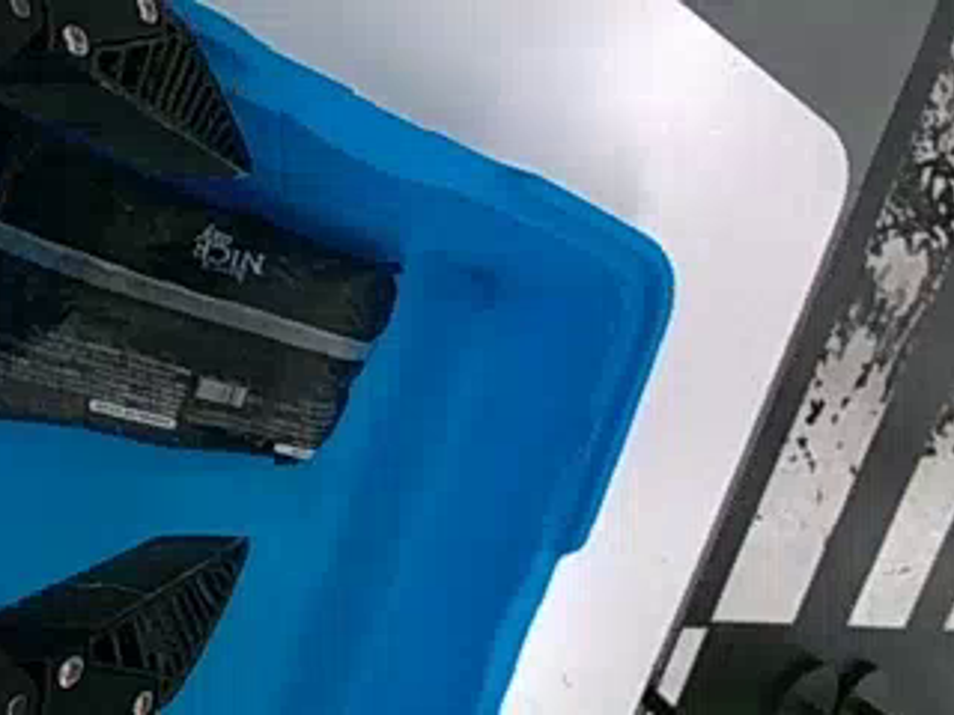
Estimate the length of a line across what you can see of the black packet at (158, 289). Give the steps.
Physical size: about 7.6 cm
Opposite edges: (102, 429), (195, 200)
Apparent size = sqrt((195 - 102)^2 + (429 - 200)^2) = 247 px
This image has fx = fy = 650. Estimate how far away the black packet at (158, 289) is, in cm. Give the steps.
Depth = focal length * physical size / apparent size = 650 * 7.6 / 247 = 20.0 cm
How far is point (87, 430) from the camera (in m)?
0.220
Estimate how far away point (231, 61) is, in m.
0.160
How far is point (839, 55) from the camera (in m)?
1.414
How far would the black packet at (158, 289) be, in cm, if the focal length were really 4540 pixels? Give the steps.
Depth = focal length * physical size / apparent size = 4540 * 7.6 / 247 = 139.7 cm
